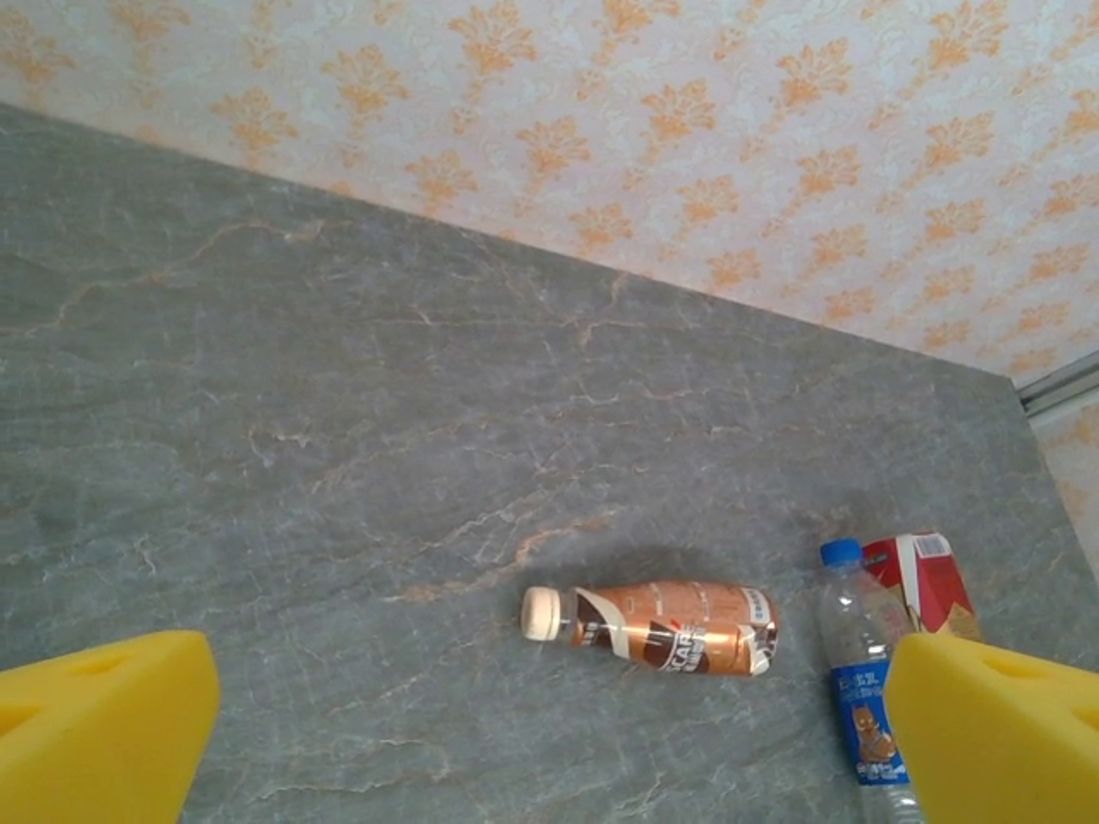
Edge to edge, the brown-labelled bottle at <665, 625> spans 49 mm.
The estimated length of the brown-labelled bottle at <665, 625> is 165 mm.
